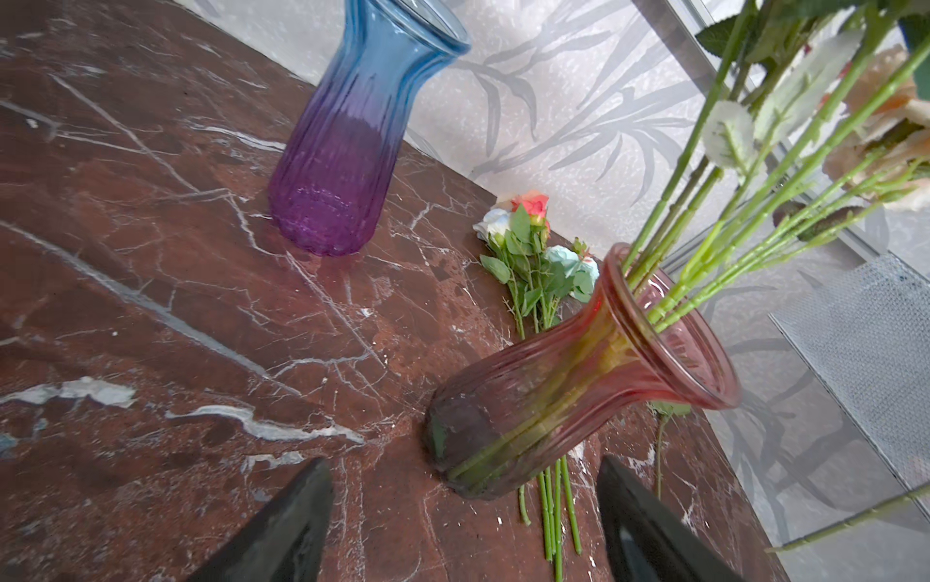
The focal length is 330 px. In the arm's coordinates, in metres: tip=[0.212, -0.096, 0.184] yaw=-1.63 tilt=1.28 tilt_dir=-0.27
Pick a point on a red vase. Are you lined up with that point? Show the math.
Red vase: at (508, 415)
Going straight down, the gripper lands at: (291, 555)
Offset right in the image ≈ 0.097 m
Offset up in the image ≈ 0.070 m
Image right, in the arm's axes = (cos(yaw), sin(yaw)) = (cos(-1.63), sin(-1.63)) = (-0.059, -0.998)
Image up, in the arm's axes = (-sin(yaw), cos(yaw)) = (0.998, -0.059)
Move = offset right × image right + offset up × image up = 0.097 × (-0.059, -0.998) + 0.070 × (0.998, -0.059) = (0.064, -0.101) m
Goal = tip + move = (0.212, -0.096) + (0.064, -0.101) = (0.276, -0.197) m
Length of the move = √(0.064² + (-0.101)²) = 0.120 m
Lined up (within 0.02 m)? 0.120 ≥ 0.02, so no
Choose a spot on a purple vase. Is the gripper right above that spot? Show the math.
Purple vase: at (402, 37)
Going straight down, the gripper lands at: (291, 555)
Offset right in the image ≈ -0.061 m, after correcting for the viewing angle (in raw pixels, the point is right of the landing spot)
Offset up in the image ≈ 0.226 m
Image right, in the arm's axes = (cos(yaw), sin(yaw)) = (cos(-1.63), sin(-1.63)) = (-0.059, -0.998)
Image up, in the arm's axes = (-sin(yaw), cos(yaw)) = (0.998, -0.059)
Move = offset right × image right + offset up × image up = -0.061 × (-0.059, -0.998) + 0.226 × (0.998, -0.059) = (0.229, 0.048) m
Goal = tip + move = (0.212, -0.096) + (0.229, 0.048) = (0.441, -0.048) m
Length of the move = √(0.229² + 0.048²) = 0.234 m
Lined up (within 0.02 m)? 0.234 ≥ 0.02, so no
